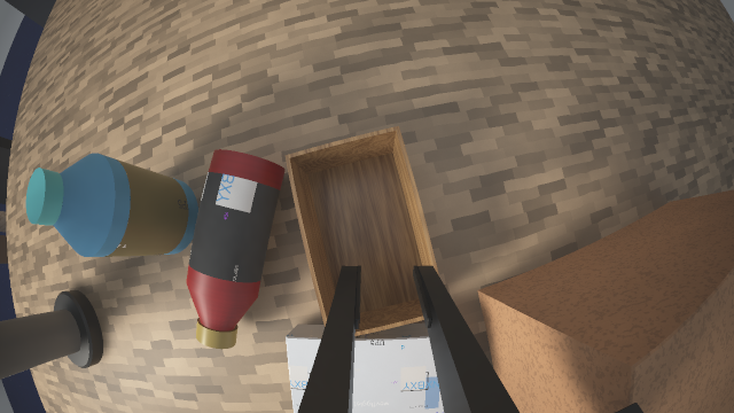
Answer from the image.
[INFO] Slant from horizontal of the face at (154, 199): 90°
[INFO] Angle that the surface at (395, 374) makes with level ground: 0°
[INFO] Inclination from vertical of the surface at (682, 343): 90°
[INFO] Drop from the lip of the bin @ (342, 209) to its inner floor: 4.6 cm
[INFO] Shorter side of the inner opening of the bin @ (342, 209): 6.4 cm
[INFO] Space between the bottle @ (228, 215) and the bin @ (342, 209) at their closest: 0.8 cm
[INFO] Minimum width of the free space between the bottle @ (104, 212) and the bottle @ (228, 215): 2.2 cm
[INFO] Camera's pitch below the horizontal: 83°
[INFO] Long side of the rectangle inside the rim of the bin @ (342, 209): 10.5 cm
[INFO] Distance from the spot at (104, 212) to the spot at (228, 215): 7.7 cm
